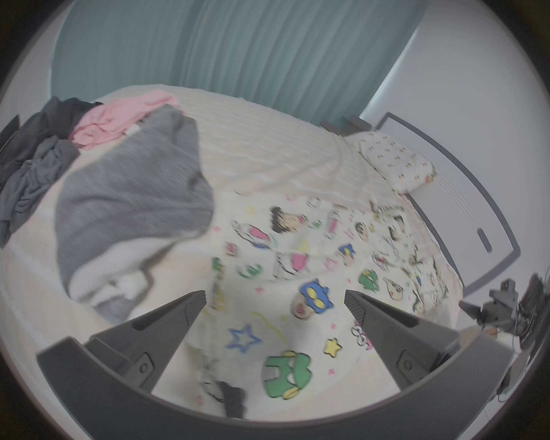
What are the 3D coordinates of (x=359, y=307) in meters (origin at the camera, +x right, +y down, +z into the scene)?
(0.048, 0.049, 0.069)

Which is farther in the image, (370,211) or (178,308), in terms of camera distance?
(370,211)

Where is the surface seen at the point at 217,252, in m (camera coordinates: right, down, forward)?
(-0.063, 0.036, 0.156)

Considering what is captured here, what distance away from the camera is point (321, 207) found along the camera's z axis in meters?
0.266

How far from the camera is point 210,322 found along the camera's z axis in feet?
0.337

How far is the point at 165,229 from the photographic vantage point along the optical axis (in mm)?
109

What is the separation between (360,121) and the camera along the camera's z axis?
1.181m

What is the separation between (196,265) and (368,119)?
1.798 metres

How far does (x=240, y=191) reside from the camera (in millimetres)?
230

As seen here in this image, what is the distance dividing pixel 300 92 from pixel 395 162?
967mm

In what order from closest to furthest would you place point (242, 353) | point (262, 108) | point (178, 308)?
1. point (178, 308)
2. point (242, 353)
3. point (262, 108)

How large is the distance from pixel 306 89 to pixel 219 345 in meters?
1.590

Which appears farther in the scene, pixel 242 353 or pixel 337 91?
pixel 337 91

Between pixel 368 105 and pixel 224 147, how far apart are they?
172.4cm

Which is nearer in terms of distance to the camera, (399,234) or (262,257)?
(262,257)

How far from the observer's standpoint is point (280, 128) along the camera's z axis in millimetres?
570

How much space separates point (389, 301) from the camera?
0.195 meters

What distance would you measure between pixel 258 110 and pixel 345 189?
65.6 cm

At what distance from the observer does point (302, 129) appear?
2.400 feet

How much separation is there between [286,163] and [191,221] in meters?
0.287

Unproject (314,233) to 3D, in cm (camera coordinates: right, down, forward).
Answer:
(5.7, 2.0, 21.0)

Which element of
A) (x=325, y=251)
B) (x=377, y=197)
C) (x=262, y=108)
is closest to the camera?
(x=325, y=251)

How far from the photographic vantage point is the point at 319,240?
20.8 centimetres
